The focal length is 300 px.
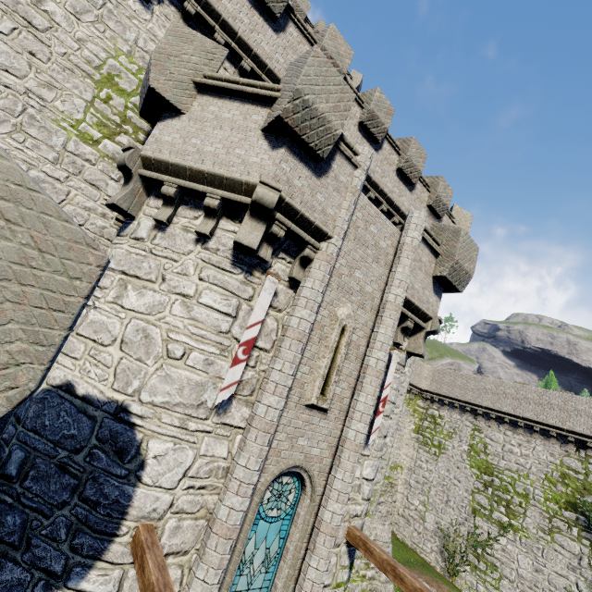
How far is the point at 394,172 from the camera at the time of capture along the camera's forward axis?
14.3m

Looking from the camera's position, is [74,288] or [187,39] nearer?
[74,288]

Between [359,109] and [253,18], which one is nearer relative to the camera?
[253,18]

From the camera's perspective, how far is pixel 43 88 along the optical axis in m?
6.95

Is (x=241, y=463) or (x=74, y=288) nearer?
(x=74, y=288)

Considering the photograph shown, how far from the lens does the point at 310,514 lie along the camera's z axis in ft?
23.7

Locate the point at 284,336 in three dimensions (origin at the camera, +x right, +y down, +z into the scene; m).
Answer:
(-0.26, 0.89, 6.55)

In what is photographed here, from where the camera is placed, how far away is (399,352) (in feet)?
30.0

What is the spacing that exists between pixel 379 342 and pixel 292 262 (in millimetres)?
3444

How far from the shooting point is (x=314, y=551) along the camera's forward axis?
277 inches

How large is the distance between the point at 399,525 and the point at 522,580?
367 inches

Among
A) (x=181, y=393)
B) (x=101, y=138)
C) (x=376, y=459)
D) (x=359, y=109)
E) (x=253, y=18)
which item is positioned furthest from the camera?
(x=359, y=109)

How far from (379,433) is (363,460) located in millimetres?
948

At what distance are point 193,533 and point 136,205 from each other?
6905 mm

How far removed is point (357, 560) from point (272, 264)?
538 inches

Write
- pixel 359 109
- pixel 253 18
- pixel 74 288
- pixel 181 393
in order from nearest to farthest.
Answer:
pixel 74 288 < pixel 181 393 < pixel 253 18 < pixel 359 109

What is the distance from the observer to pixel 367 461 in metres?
8.73

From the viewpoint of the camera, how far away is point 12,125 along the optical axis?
663 cm

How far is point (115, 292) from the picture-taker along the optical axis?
6223mm

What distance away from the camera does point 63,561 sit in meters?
4.86

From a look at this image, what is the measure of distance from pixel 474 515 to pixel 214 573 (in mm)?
27226

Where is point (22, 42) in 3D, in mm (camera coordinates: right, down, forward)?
(-6208, -5767, 6723)

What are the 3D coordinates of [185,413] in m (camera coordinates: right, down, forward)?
(-2.09, 2.23, 5.61)
